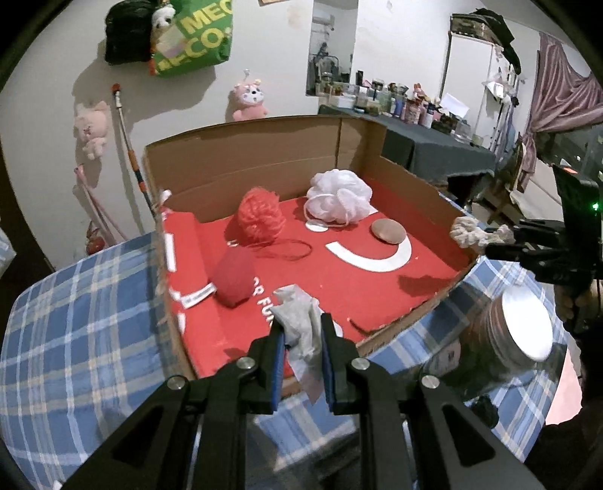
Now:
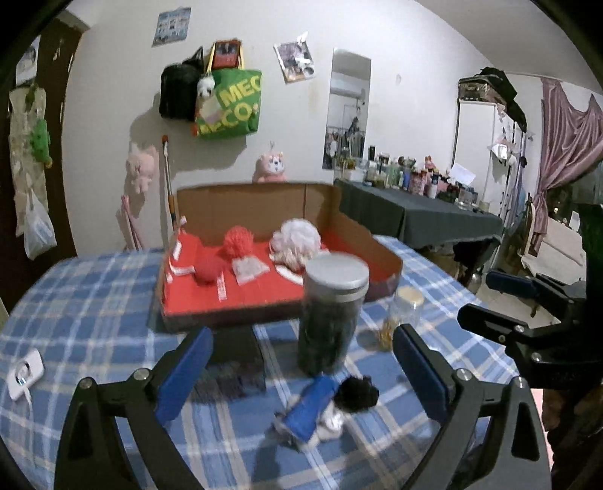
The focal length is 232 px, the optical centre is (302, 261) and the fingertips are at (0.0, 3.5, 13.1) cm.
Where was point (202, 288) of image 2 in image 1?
[234, 311]
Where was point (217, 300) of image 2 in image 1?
[265, 323]
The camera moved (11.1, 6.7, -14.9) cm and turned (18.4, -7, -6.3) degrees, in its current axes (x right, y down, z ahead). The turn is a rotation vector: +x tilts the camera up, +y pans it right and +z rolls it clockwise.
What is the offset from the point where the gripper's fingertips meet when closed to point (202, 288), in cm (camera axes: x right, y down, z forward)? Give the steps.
Same point in image 1: (234, 311)
Lens distortion: small
Without the rotation = (234, 311) rotated by (-18.4, 7, 6.3) degrees = (248, 387)
Shift in y = 387 - 288 = 99 px
Pixels from centre = 387 - 261 = 126 px
Depth = (focal length × move down - pixels from centre × move ahead) / shift = (232 × 6.7 - 126 × (-14.9)) / 99 = (1554.4 - (-1877.4)) / 99 = 3431.8 / 99 = 34.7 cm
Right of the camera ≈ -16.0 cm
Down from the camera ≈ 4.3 cm
From the fingertips = (right, down, depth) - fingertips = (-16.0, 4.3, 34.7) - (0.0, 3.5, 13.1) = (-16.0, 0.8, 21.6) cm
Between the fingers? no
